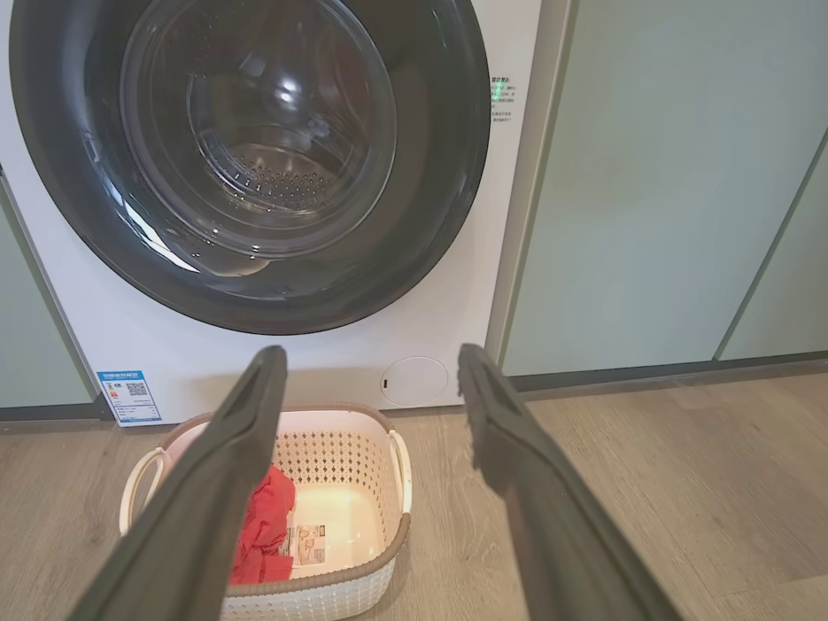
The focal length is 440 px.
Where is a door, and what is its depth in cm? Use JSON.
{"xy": [440, 222], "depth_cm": 51.1}
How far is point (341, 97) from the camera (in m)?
0.48
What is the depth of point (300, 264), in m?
0.55
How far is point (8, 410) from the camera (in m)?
0.68
